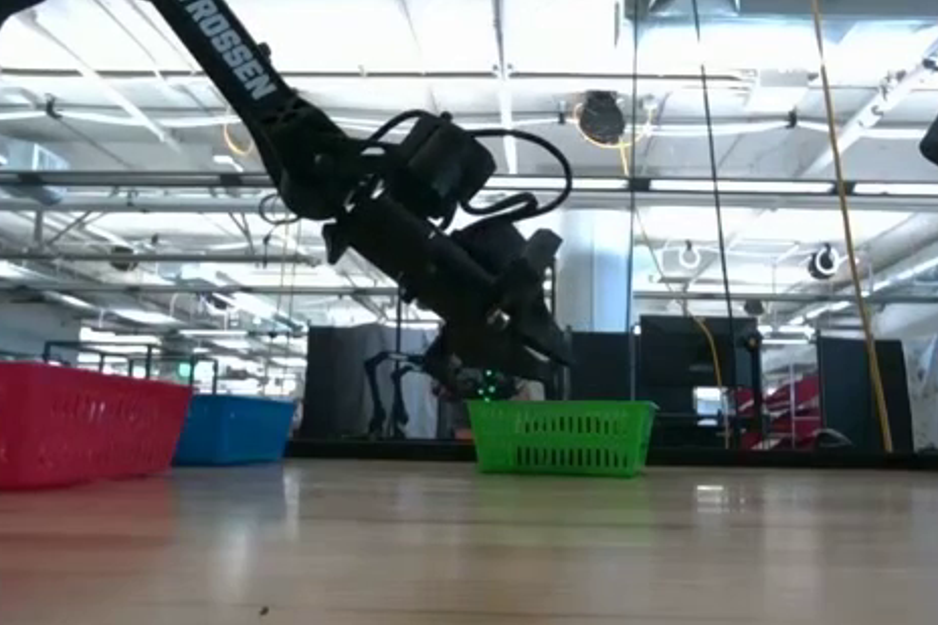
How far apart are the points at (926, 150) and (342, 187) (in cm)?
37.9
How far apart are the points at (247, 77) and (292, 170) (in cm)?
7.7
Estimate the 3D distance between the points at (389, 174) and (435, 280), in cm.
10.3
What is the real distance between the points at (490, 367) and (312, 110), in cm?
24.2
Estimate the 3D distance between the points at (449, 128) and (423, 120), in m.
0.026
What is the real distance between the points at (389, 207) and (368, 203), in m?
0.015
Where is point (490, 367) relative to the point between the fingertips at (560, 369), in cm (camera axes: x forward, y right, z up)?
0.0, -6.1, 0.2
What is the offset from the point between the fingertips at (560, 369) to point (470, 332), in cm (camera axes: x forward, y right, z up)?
-0.1, -7.8, 3.1
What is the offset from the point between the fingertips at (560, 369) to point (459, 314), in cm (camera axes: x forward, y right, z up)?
-4.4, -8.3, 4.4
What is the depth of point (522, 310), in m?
0.500
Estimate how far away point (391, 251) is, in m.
0.509
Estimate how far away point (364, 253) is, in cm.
51.7
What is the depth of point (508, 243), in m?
0.561
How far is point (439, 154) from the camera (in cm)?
52.6
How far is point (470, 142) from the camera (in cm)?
53.7
